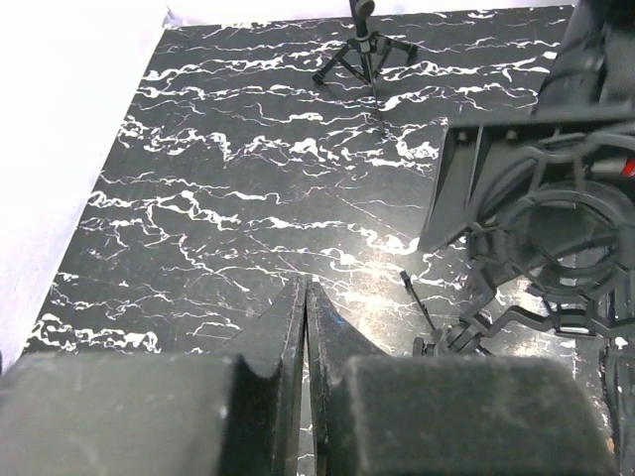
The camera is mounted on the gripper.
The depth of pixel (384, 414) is 31 mm.
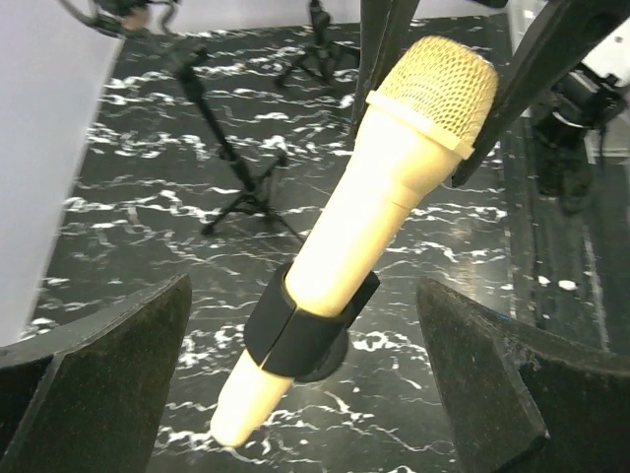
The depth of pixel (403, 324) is 508 mm.
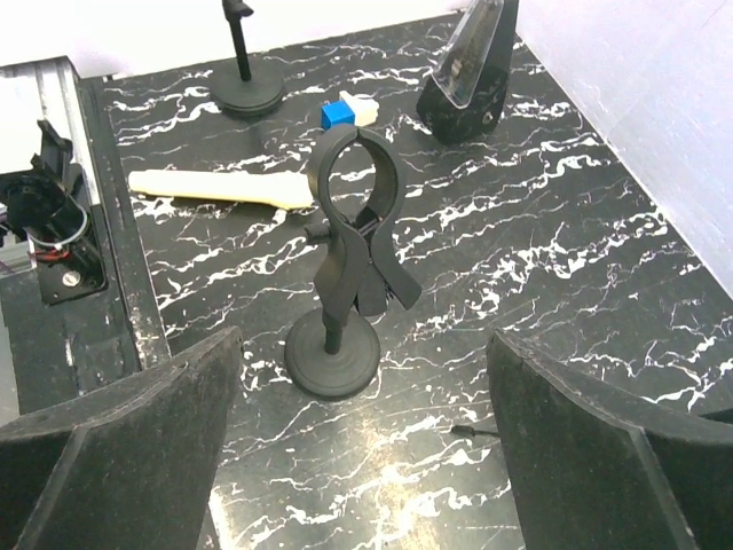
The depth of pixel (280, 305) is 541 mm.
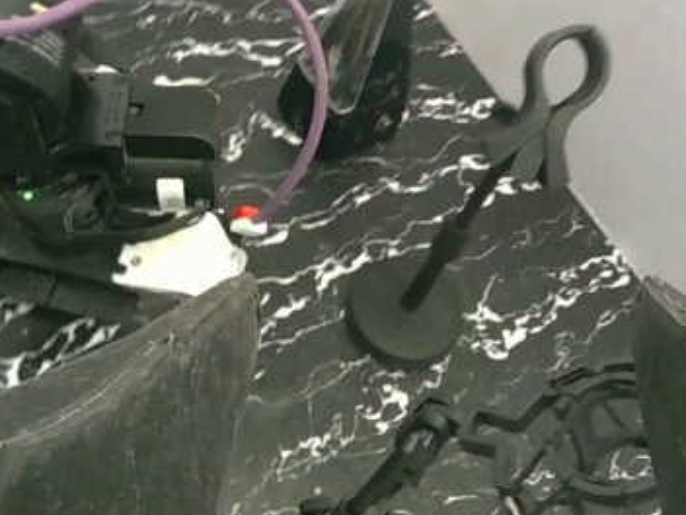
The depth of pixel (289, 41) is 852 mm.
